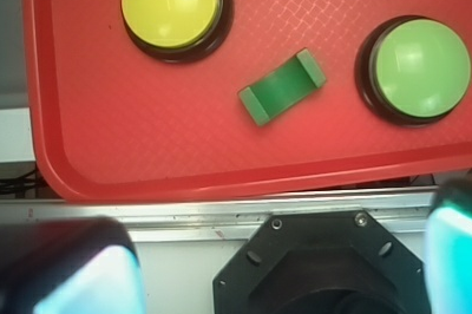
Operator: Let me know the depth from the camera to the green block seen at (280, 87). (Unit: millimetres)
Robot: The green block seen at (280, 87) sits about 295 mm away.
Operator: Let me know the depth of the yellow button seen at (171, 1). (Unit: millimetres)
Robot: The yellow button seen at (171, 1) sits about 279 mm away.
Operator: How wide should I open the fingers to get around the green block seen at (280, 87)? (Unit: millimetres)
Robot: I'd estimate 30 mm.
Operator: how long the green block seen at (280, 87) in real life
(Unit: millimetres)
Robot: I make the green block seen at (280, 87) about 61 mm.
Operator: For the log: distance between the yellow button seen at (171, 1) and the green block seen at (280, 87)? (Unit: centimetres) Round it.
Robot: It comes to 10 cm.
